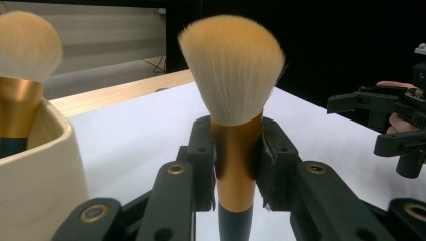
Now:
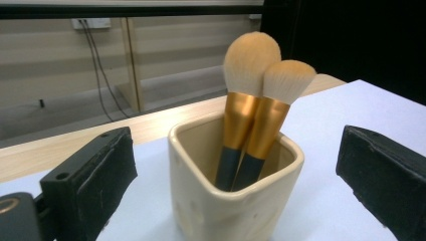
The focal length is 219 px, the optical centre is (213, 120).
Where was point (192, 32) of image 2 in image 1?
[94, 25]
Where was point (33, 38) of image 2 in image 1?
out of view
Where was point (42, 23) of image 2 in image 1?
out of view
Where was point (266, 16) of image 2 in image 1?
[171, 11]
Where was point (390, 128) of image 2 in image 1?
hidden
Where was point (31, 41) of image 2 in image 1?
out of view
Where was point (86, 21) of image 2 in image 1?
out of view
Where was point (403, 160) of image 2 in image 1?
on the gripper
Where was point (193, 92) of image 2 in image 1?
hidden
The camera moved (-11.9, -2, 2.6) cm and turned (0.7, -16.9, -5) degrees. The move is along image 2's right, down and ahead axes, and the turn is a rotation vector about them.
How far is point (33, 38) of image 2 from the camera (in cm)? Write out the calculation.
Match in image 1: out of view, so can't triangulate
Depth by eye ≈ 100.2 cm
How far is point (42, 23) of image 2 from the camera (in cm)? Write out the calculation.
Match in image 1: out of view, so can't triangulate
Depth by eye ≈ 99.3 cm
